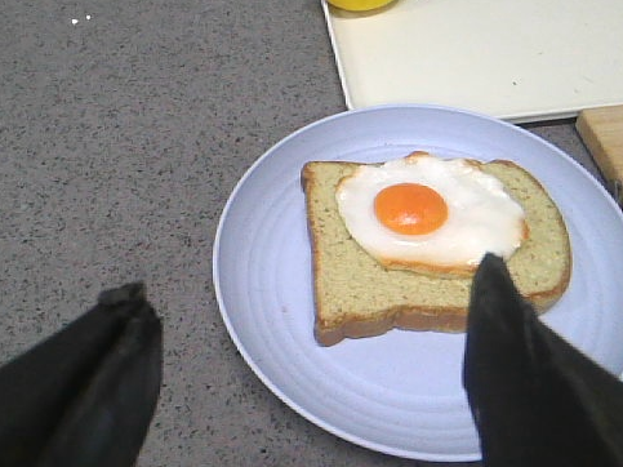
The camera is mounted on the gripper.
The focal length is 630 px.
Which is nearer to the camera, would you say: the spot at pixel (375, 209) or the spot at pixel (134, 288)? The spot at pixel (134, 288) is in front.
Between the spot at pixel (603, 97) and the spot at pixel (210, 168), what's the distance? 0.282m or so.
The spot at pixel (603, 97) is how far from the camera? Close to 0.445m.
How far into the scene is the spot at pixel (63, 130), counting from the camera? It's roughly 0.443m from the lens.
